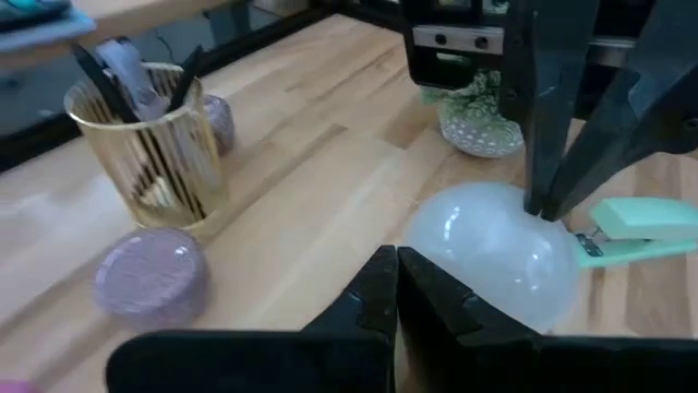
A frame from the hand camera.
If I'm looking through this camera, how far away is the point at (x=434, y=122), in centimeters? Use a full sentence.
The estimated depth of the point at (x=434, y=122) from the camera is 39.4 cm.
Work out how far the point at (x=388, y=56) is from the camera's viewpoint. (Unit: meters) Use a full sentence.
The point at (x=388, y=56) lies at roughly 0.501 m from the camera.
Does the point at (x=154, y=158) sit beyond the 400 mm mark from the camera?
No.
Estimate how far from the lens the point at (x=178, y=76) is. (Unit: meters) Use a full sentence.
The camera is separated from the point at (x=178, y=76) by 0.242 m.
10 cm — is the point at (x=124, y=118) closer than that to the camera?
No.
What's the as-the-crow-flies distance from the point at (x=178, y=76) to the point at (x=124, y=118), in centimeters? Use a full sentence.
The point at (x=178, y=76) and the point at (x=124, y=118) sit about 4.5 cm from each other.
